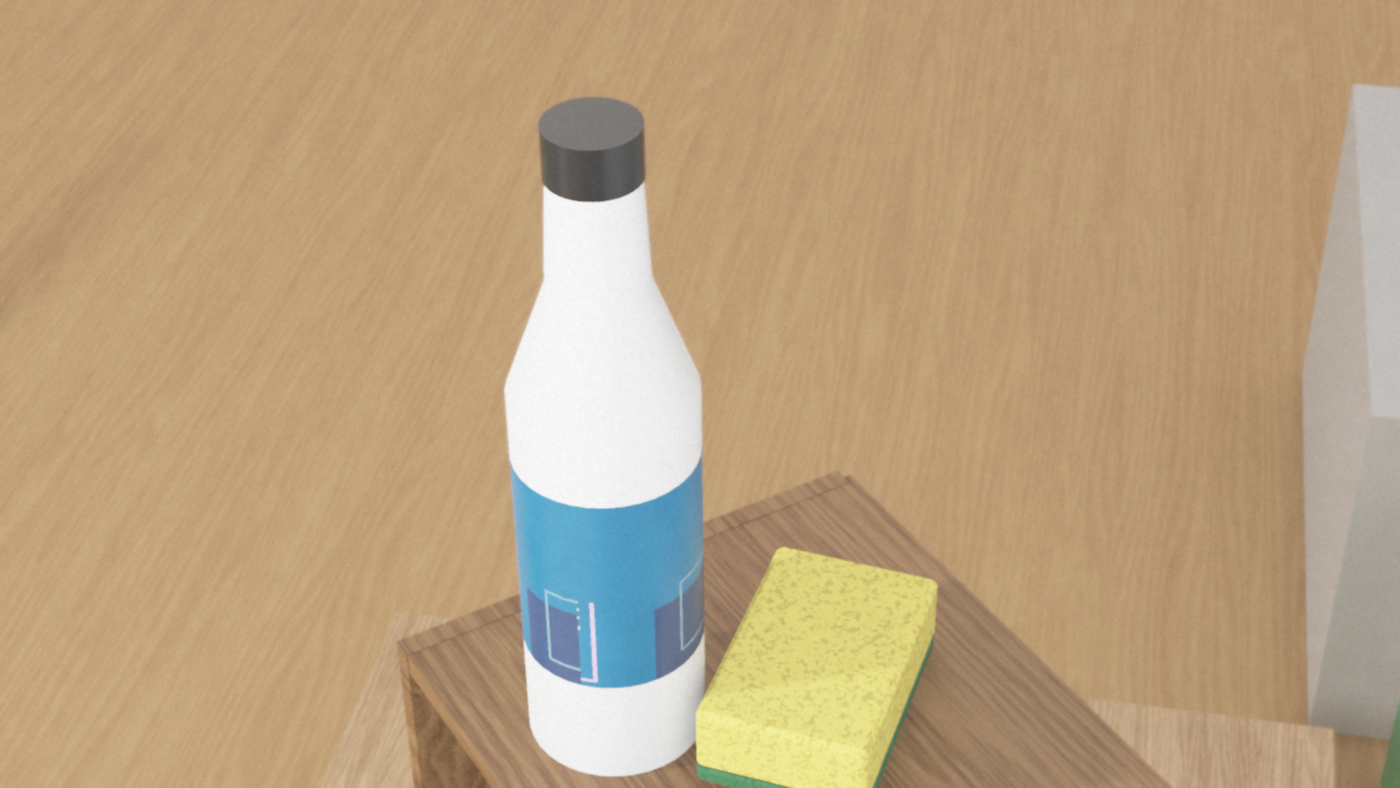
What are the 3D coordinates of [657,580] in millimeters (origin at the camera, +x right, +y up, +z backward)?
(-13, -58, -733)

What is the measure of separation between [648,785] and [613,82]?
10.709 feet

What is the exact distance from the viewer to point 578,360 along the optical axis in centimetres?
68.9

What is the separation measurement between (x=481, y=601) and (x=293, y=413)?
485 millimetres

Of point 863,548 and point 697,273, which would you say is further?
point 697,273

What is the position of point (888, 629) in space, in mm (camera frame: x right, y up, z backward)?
(63, -79, -790)

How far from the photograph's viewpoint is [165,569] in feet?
9.785

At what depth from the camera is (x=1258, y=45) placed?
404.9cm

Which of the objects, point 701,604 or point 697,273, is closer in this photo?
point 701,604

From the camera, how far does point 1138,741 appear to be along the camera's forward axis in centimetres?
164.3

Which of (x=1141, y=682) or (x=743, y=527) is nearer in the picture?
(x=743, y=527)

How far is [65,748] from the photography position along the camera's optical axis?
273.1 centimetres

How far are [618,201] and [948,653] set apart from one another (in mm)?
242

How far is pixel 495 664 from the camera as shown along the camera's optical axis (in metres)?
0.823

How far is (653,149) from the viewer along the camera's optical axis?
12.449ft

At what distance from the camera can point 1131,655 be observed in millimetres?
2836

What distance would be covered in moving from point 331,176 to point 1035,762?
3.073 meters

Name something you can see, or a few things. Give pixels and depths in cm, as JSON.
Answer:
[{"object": "bottle", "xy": [606, 466], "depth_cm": 70.1}]
